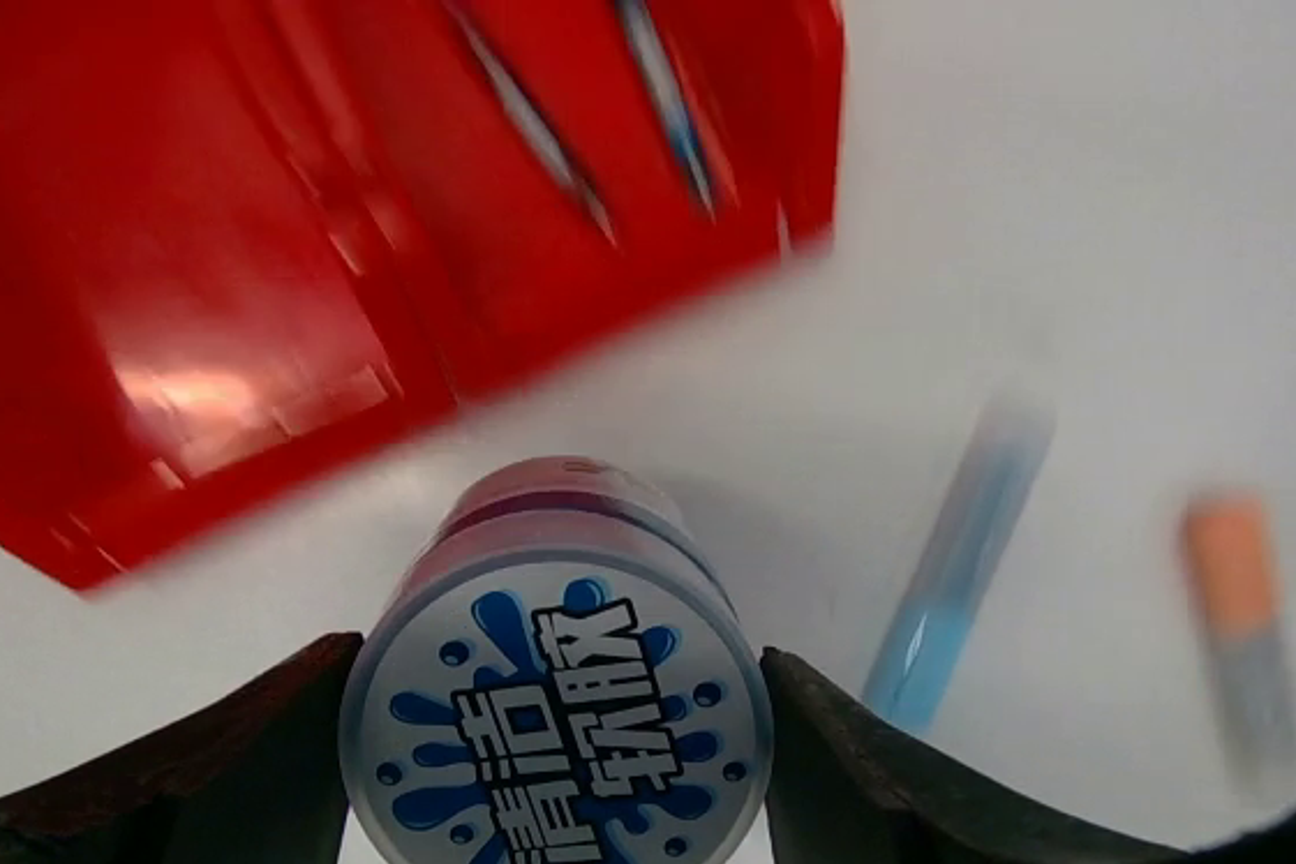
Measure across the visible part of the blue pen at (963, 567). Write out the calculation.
Real size ≈ 2.2 cm
Opposite edges: (924, 551), (990, 579)
Size in the image = √((990 - 924)² + (579 - 551)²) = 72 px
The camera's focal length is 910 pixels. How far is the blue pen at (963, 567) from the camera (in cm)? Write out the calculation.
Depth = focal length × real size / size in the image = 910 × 2.2 / 72 = 27.8 cm
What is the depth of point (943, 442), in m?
0.298
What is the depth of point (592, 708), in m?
0.129
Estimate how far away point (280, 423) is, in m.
0.237
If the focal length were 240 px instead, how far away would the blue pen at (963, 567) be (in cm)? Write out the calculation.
Depth = focal length × real size / size in the image = 240 × 2.2 / 72 = 7.3 cm
